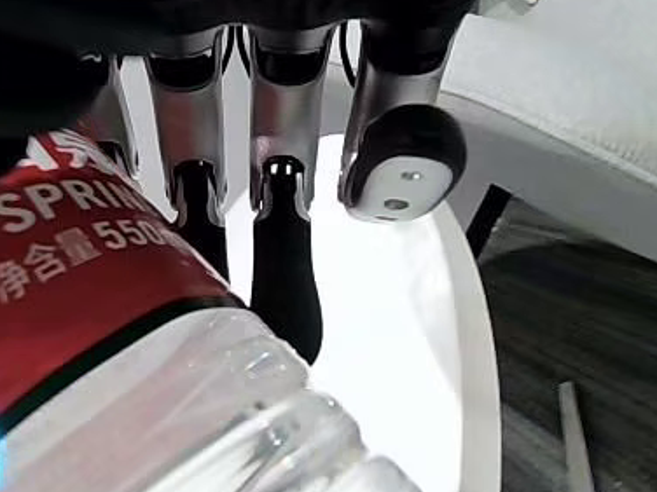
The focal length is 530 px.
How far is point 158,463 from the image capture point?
0.231 ft

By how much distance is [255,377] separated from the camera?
0.081 meters

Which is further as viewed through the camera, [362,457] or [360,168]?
[360,168]

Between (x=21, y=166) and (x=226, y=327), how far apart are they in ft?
0.134

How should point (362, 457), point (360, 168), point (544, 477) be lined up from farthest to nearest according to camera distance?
1. point (544, 477)
2. point (360, 168)
3. point (362, 457)

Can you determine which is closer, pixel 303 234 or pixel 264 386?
pixel 264 386

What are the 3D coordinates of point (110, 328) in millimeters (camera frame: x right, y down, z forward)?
(-30, 12, 70)

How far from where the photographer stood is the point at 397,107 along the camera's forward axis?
106mm

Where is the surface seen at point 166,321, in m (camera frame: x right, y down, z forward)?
(-0.023, 0.011, 0.074)

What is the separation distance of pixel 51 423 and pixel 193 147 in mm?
77

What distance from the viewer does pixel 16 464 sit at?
0.214 feet

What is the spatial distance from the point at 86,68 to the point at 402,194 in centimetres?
7.5

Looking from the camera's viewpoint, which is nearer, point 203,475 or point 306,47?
point 203,475

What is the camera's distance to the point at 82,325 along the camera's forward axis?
6.9 cm

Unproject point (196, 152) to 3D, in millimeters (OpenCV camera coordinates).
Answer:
(-33, -23, 129)

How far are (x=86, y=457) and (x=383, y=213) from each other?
3.13 inches

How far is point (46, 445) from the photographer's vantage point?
66 mm

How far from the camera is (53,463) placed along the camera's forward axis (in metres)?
0.067

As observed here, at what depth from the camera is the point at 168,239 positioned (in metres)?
0.088

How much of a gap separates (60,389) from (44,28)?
0.045m

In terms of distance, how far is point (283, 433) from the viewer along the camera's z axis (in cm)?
8.0

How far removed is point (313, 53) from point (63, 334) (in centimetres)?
6.8

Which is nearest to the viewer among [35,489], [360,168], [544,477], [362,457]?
[35,489]
